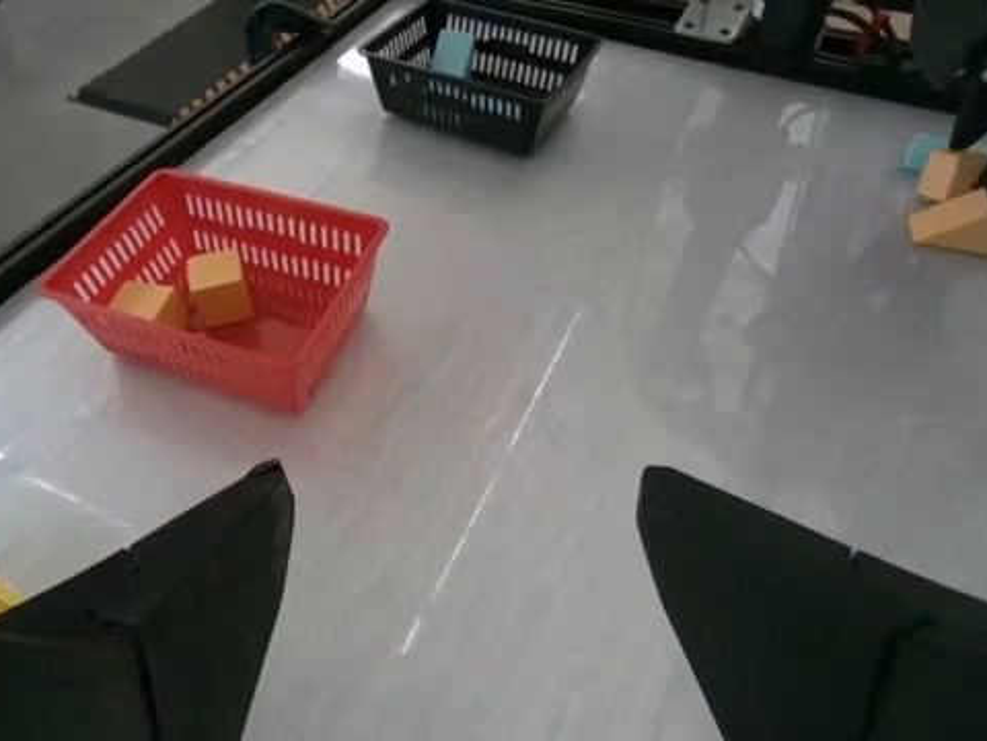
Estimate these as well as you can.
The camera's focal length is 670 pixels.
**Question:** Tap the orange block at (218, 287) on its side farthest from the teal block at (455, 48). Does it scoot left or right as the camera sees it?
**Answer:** right

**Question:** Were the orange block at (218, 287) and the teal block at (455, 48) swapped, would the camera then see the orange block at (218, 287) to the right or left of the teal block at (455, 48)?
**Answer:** right

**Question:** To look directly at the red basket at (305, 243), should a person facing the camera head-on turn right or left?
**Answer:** right

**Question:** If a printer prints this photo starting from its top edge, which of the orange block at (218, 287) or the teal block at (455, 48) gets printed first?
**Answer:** the teal block

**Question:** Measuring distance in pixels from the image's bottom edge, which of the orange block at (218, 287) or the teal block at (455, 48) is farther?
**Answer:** the teal block

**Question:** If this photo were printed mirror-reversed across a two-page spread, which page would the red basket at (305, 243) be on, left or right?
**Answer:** right

